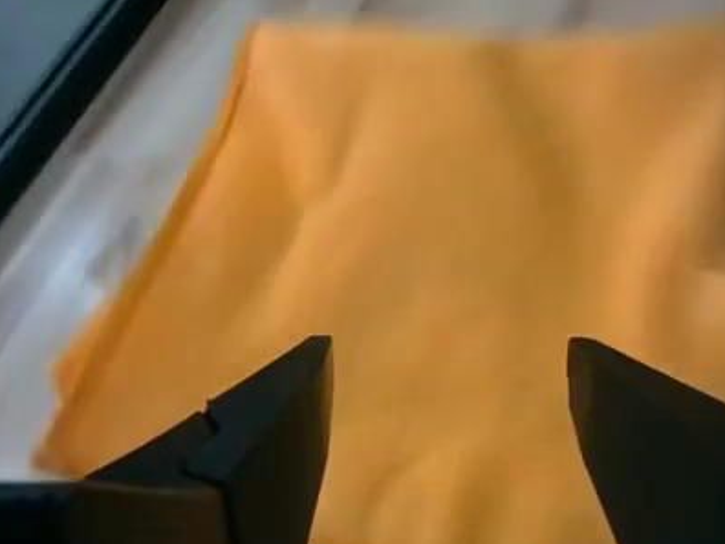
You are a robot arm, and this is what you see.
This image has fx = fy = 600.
Query: how far do the fingers have to go forward to get to the orange towel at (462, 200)
Result: 116 millimetres
Query: How far does the orange towel sit to either side of the jaws?
Result: right by 13 millimetres
